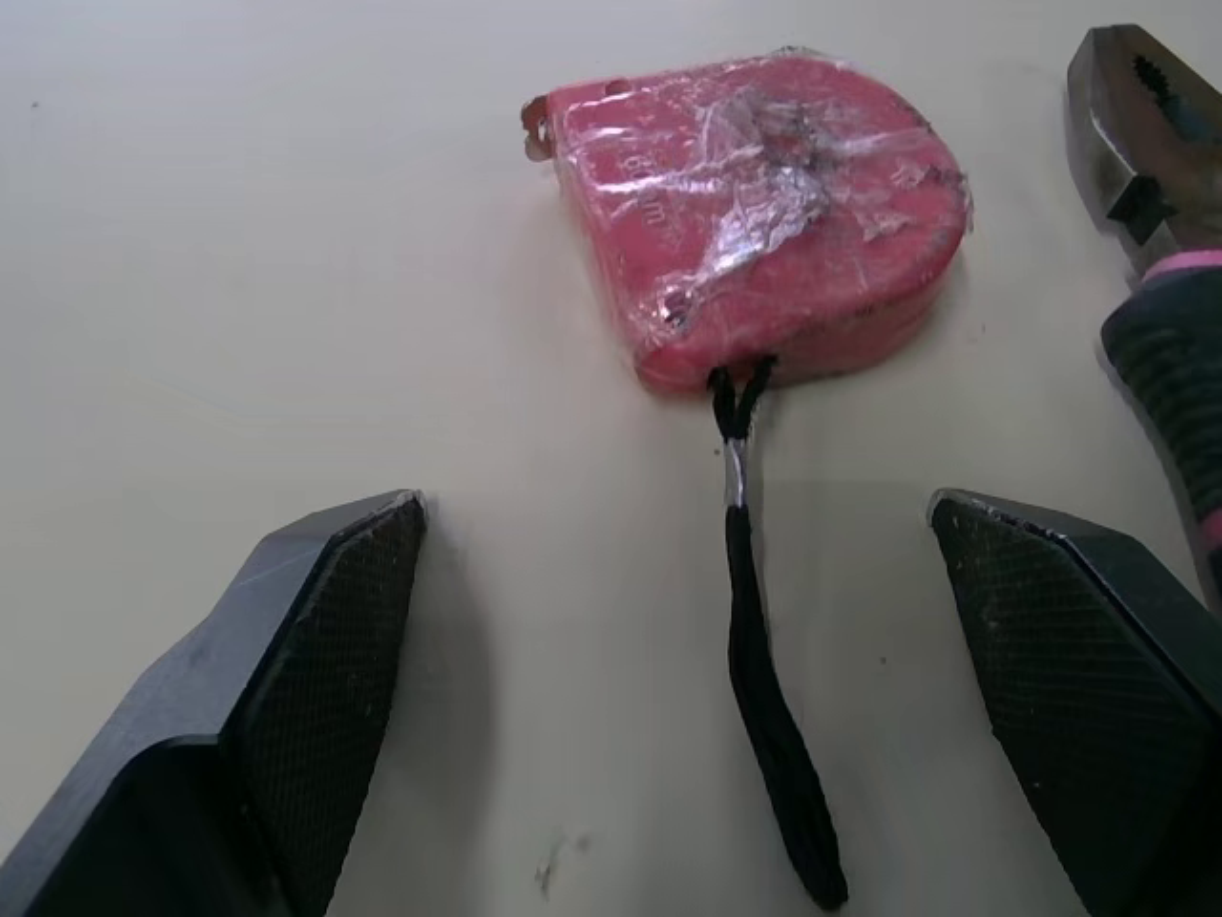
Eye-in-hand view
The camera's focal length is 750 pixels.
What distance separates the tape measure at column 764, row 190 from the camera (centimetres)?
It's about 10.6 centimetres away.

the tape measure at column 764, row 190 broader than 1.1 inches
yes

